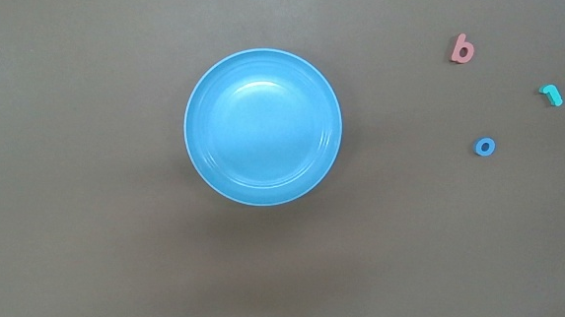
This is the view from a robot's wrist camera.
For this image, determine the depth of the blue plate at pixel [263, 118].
19.4 in
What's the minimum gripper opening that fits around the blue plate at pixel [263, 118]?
7.7 in
